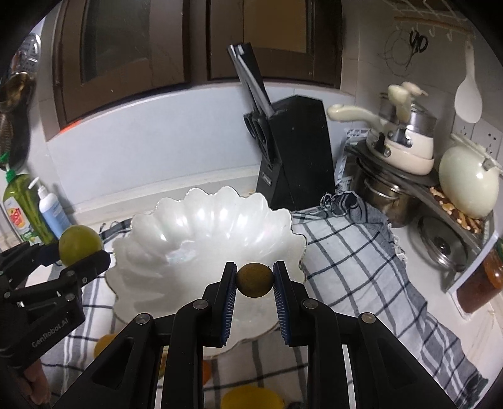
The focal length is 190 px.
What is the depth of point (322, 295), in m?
0.260
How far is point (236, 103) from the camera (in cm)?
34.3
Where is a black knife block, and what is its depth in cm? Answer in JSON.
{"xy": [292, 157], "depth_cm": 32.0}
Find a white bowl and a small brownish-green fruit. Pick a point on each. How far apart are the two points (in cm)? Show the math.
White bowl: pixel (201, 233), depth ~ 34.2 cm
Small brownish-green fruit: pixel (254, 280), depth ~ 10.6 cm
Offset in the image plane ~ 9.6 cm
Depth offset = 34.2 - 10.6 = 23.6 cm
Distance = sqrt(offset in the image plane**2 + depth offset**2) = sqrt(9.6**2 + 23.6**2) = 25.5 cm
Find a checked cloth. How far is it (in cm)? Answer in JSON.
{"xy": [355, 271], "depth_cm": 28.9}
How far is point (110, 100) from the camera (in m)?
0.274
